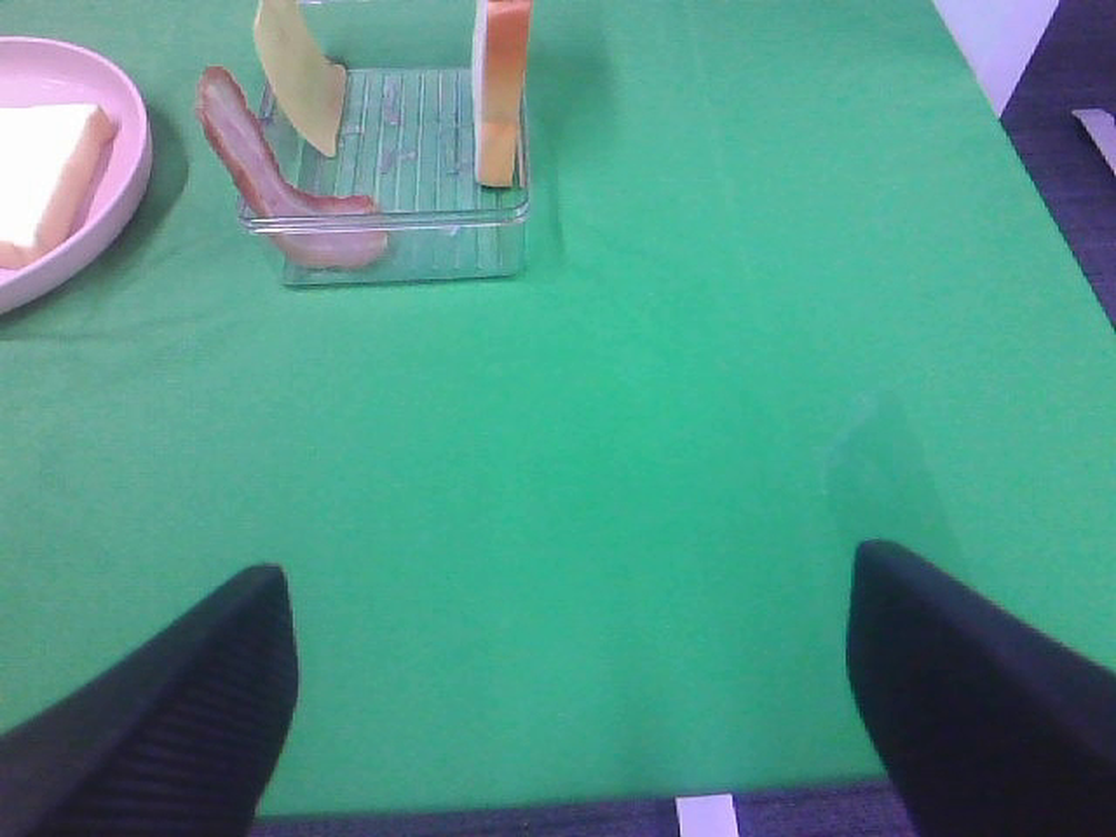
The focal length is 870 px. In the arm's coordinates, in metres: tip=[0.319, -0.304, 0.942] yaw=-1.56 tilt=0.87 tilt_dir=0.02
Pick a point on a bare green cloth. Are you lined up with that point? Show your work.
Bare green cloth: pixel (576, 438)
Where the gripper would land if lowered vertically: (549, 770)
Gap right in the picture ≈ 0.012 m
Gap up in the picture ≈ 0.136 m
Picture right, in the arm's axes = (cos(yaw), sin(yaw)) = (cos(-1.56), sin(-1.56)) = (0.011, -1.000)
Picture up, in the arm's axes = (-sin(yaw), cos(yaw)) = (1.000, 0.011)
Move = gap right × picture right + gap up × picture up = 0.012 × (0.011, -1.000) + 0.136 × (1.000, 0.011) = (0.136, -0.011) m
New position = tip + move = (0.319, -0.304) + (0.136, -0.011) = (0.455, -0.315) m
Distance to move = √(0.136² + (-0.011)²) = 0.136 m
Lined up (within 0.02 m)? 0.136 ≥ 0.02, so no
